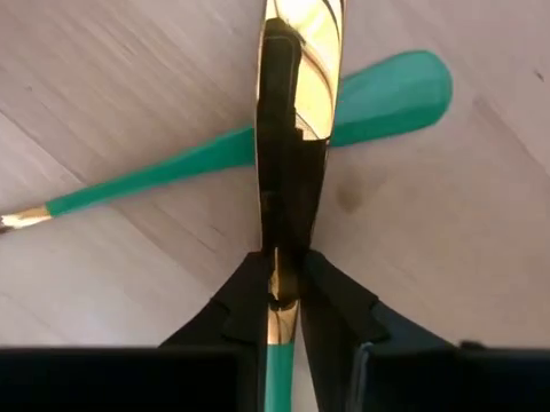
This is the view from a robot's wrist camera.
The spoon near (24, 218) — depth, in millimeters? about 106mm
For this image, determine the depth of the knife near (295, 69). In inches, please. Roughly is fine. about 4in
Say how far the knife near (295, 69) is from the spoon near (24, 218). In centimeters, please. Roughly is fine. about 9cm
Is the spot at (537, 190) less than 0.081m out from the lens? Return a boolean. false
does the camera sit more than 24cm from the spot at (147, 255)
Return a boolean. false
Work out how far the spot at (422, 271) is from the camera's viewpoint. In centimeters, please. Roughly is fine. about 12cm
